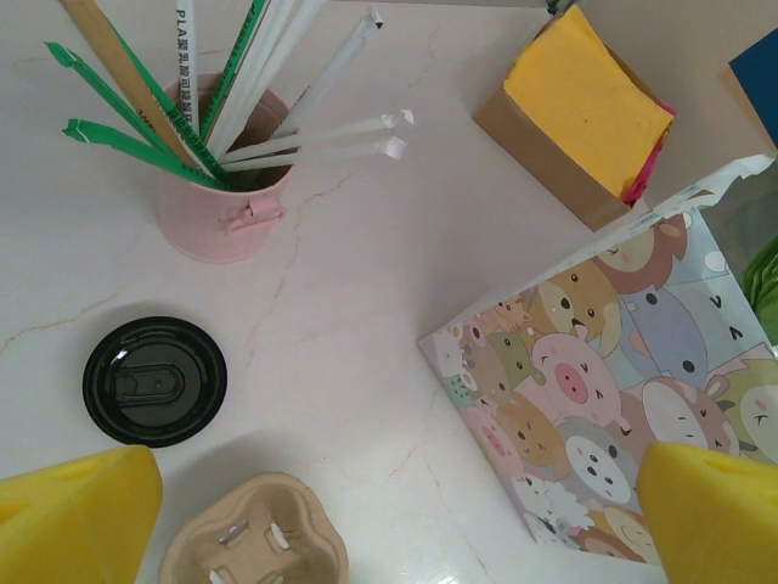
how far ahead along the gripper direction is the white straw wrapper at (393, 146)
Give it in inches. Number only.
8.0

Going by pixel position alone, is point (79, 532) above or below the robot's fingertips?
below

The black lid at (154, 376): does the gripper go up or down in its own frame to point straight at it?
down

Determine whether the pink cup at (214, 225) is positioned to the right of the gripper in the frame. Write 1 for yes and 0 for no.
0

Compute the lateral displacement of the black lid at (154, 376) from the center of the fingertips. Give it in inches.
6.7 to the left

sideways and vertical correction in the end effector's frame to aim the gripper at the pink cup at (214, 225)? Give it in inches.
4.9 to the left / 1.2 down

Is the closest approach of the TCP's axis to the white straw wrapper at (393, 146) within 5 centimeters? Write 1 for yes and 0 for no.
1

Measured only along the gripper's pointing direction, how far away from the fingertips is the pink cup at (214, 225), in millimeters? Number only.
246

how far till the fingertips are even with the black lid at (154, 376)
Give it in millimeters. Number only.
207

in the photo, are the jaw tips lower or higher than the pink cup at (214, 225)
lower

